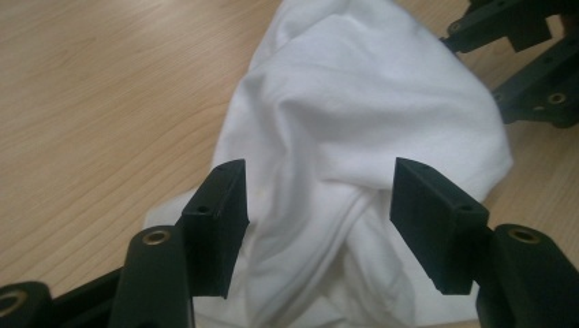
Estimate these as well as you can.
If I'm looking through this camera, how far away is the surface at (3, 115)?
Approximately 222 mm.
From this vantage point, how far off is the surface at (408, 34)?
Approximately 161 mm.
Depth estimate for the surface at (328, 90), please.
Approximately 135 mm.
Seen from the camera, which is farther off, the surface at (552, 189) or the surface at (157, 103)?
The surface at (157, 103).
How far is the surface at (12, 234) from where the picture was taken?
Approximately 170 mm.
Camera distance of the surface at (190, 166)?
Approximately 190 mm.
